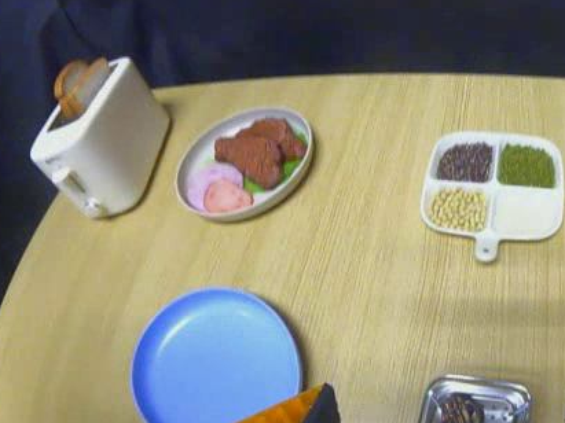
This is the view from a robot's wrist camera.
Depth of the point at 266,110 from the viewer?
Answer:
0.642 meters
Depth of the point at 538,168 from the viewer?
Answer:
0.439 meters
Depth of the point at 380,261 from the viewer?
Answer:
0.454 meters
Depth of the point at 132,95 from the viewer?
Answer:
0.636 meters
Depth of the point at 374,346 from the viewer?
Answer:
0.398 meters
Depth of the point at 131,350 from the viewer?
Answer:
0.495 meters
